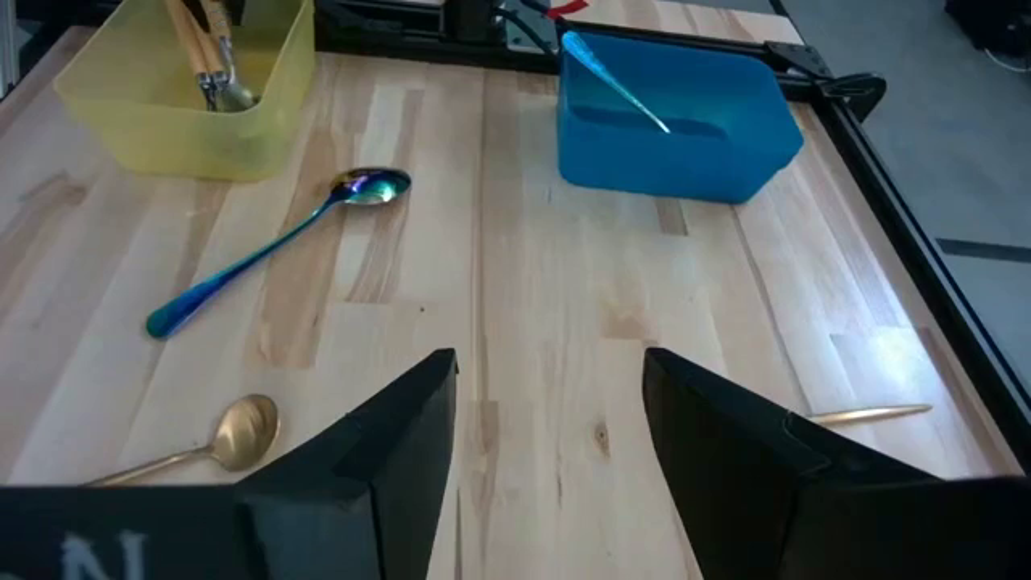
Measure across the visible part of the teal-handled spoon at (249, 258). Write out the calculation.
Physical size ≈ 19.2 cm
Endpoints: (144, 322), (397, 169)
Apparent size = √((397 - 144)² + (322 - 169)²) = 296 px
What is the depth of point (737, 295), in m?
0.385
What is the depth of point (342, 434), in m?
0.067
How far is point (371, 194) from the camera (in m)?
0.380
